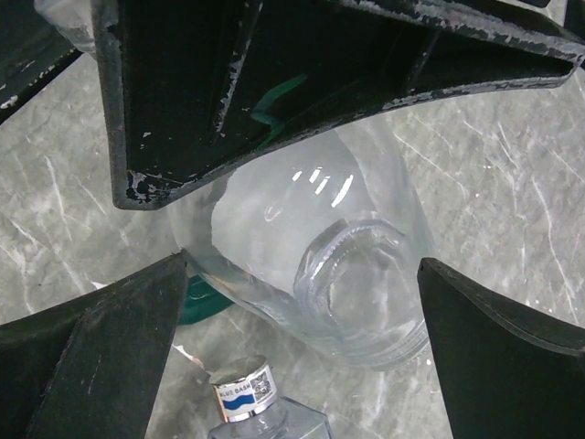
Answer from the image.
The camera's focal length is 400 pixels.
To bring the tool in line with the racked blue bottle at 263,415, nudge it left.
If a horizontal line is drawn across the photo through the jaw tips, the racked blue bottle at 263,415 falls below it.
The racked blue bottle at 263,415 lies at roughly 21 centimeters from the camera.
